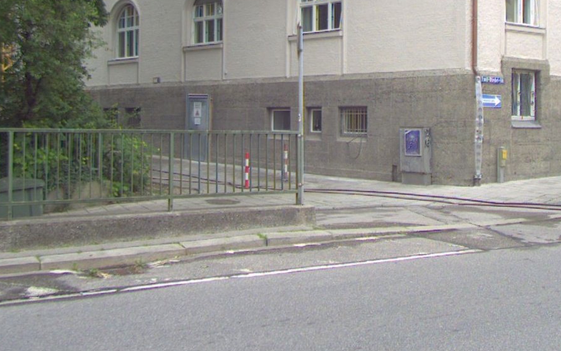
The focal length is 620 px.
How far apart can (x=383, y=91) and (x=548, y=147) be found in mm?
4921

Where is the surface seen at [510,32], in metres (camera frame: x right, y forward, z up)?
(6.12, 16.08, 3.64)

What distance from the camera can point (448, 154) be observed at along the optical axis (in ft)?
51.0

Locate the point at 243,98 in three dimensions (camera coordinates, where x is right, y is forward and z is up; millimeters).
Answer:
(-1203, 20141, 2430)

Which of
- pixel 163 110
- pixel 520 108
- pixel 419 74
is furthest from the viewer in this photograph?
pixel 163 110

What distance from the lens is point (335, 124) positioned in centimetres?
1789

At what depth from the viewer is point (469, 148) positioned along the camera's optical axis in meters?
15.4

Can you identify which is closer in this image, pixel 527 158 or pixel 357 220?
pixel 357 220

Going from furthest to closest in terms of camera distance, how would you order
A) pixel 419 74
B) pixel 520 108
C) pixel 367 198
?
pixel 520 108
pixel 419 74
pixel 367 198

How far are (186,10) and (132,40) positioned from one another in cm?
355

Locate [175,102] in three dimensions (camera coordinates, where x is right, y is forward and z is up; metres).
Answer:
(-3.78, 22.42, 2.55)

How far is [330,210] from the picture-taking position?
1092 cm

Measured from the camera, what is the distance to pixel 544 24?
16.8 metres

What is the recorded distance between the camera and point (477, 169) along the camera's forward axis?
51.3 feet

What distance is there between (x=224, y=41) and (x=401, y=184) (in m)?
8.67

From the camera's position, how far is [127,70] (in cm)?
2437

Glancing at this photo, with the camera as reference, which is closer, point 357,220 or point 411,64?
point 357,220

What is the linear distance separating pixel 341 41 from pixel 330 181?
417 centimetres

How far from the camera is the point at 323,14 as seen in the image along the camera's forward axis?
715 inches

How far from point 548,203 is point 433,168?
451cm

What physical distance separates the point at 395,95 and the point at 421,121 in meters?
1.21

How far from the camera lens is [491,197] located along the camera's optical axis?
40.5 ft

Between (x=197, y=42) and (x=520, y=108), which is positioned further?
(x=197, y=42)
